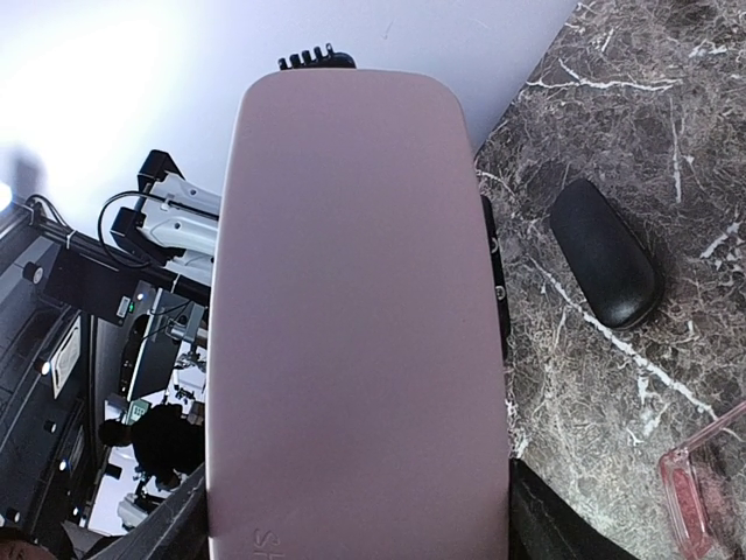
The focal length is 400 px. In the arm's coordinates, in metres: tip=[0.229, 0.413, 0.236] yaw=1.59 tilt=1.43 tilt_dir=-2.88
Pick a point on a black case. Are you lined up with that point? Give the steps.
Black case: at (620, 282)
Going straight down, the gripper lands at: (363, 483)
Gap right in the picture ≈ 0.039 m
Gap up in the picture ≈ 0.149 m
Picture right, in the arm's axes = (cos(yaw), sin(yaw)) = (cos(1.59), sin(1.59)) = (-0.019, 1.000)
Picture up, in the arm's axes = (-sin(yaw), cos(yaw)) = (-1.000, -0.019)
Move = gap right * picture right + gap up * picture up = 0.039 * (-0.019, 1.000) + 0.149 * (-1.000, -0.019) = (-0.150, 0.036) m
New position = tip + move = (0.229, 0.413) + (-0.150, 0.036) = (0.079, 0.449) m
Distance to move = sqrt((-0.150)^2 + 0.036^2) = 0.154 m
Lined up (within 0.02 m)? 0.154 >= 0.02, so no
